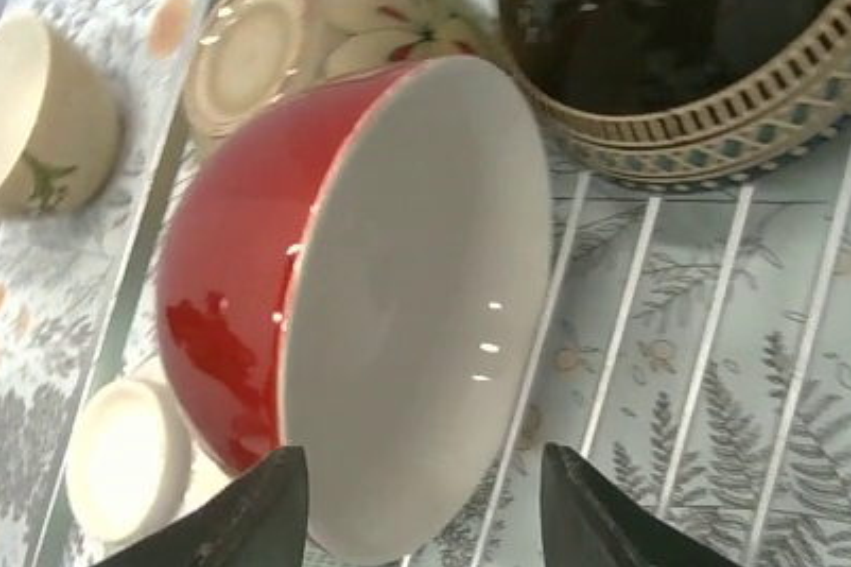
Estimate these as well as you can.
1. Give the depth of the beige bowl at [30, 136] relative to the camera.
The depth is 16.3 inches.
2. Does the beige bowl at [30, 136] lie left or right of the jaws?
Left, judging by the image.
